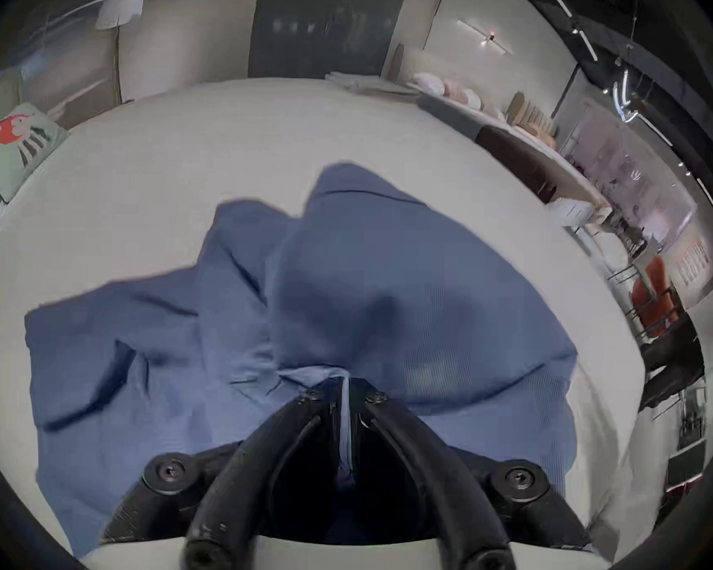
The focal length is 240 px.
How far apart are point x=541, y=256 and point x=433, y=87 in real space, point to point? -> approximately 250.3 centimetres
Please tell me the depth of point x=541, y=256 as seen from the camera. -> approximately 28.6 centimetres
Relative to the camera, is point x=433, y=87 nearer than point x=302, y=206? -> nope
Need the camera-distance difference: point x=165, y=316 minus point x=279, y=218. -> approximately -6.4 centimetres
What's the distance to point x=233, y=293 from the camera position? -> approximately 14.2 centimetres
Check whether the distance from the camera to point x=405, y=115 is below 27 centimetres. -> nope
